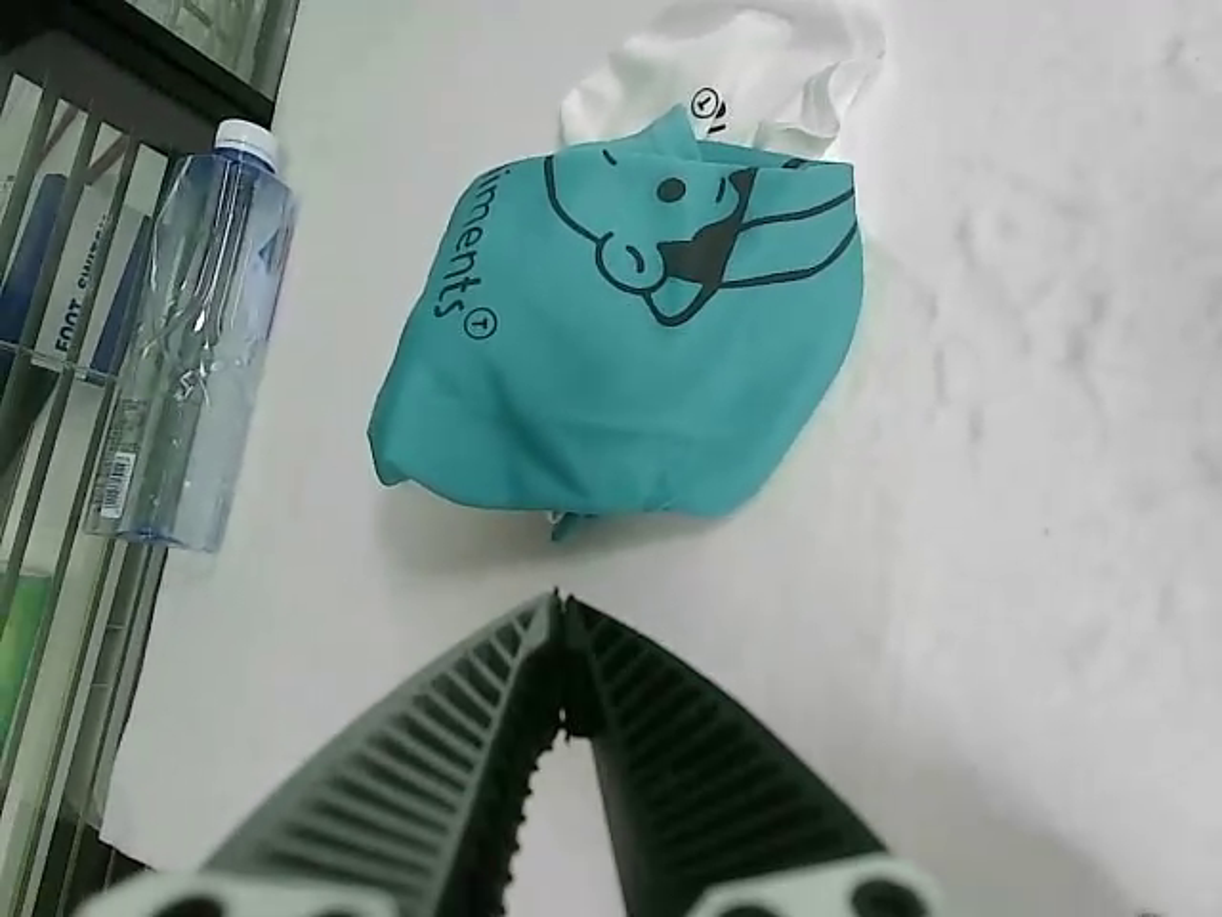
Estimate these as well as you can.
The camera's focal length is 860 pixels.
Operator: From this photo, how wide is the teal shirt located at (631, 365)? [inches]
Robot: 6.1 inches
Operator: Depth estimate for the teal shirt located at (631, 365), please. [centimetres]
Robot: 29.5 centimetres
